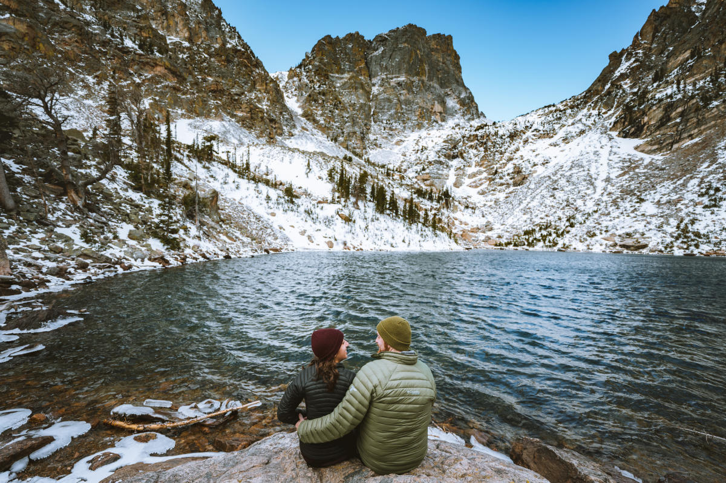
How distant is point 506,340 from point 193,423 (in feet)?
30.9

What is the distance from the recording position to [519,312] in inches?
512

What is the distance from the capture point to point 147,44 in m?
76.1

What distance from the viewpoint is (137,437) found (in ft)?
14.2

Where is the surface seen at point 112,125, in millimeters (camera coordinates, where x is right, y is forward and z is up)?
(-25426, 27203, 11775)

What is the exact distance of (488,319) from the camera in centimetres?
1163

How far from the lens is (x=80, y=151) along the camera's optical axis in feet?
71.7

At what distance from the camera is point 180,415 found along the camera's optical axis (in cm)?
499

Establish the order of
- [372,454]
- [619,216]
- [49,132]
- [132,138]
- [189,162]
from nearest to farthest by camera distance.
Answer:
1. [372,454]
2. [49,132]
3. [132,138]
4. [189,162]
5. [619,216]

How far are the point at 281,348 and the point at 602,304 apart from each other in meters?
16.8

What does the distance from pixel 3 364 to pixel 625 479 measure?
491 inches

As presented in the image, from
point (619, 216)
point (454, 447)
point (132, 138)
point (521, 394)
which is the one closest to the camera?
point (454, 447)

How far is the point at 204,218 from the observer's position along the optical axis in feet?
98.7

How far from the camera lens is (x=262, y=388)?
6.21 m

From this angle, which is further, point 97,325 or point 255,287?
point 255,287

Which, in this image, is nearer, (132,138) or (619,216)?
(132,138)

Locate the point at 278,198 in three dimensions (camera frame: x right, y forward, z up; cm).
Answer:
(-1483, 4703, 760)

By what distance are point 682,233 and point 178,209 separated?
278 feet

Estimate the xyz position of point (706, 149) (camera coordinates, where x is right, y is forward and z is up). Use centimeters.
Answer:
(8553, 6656, 2279)

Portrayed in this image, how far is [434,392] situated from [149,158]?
39.4 metres

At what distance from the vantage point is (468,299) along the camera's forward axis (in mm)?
15086

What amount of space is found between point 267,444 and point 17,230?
732 inches

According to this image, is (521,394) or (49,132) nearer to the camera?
(521,394)
